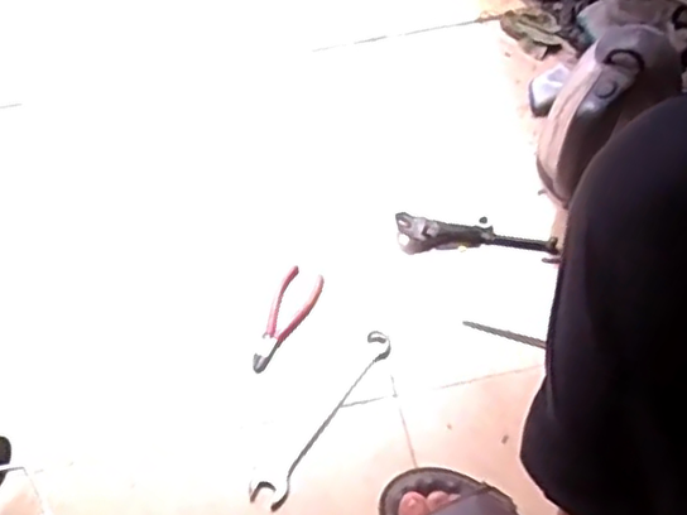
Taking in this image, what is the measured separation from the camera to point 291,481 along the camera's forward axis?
84.5cm

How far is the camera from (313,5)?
1329mm

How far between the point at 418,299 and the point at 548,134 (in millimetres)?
277

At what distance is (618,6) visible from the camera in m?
1.16

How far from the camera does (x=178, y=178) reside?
1.06 m

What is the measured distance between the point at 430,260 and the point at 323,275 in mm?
138

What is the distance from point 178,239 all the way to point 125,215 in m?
0.09

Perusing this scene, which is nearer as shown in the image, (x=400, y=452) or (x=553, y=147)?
(x=400, y=452)

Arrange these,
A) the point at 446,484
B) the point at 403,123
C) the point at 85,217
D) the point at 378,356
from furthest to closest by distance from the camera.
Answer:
the point at 403,123 > the point at 85,217 > the point at 378,356 > the point at 446,484

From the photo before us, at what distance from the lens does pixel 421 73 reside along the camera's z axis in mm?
1208

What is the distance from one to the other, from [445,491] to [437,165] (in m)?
0.45

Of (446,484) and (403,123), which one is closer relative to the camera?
(446,484)

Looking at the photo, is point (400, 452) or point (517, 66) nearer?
point (400, 452)

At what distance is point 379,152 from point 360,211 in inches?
4.33

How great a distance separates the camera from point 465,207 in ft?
3.39

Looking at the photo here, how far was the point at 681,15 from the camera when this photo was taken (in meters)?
1.16

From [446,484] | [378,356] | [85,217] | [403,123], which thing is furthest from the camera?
[403,123]

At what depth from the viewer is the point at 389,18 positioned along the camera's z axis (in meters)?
1.28

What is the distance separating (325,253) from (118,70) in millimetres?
529

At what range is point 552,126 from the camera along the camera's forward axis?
100.2 centimetres

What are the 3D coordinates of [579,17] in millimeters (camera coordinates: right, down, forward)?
(352, -360, 1181)

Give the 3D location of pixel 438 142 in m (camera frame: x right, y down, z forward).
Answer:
(0.135, -0.163, 1.111)

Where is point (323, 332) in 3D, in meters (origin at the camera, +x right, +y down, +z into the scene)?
(-0.024, 0.090, 0.942)
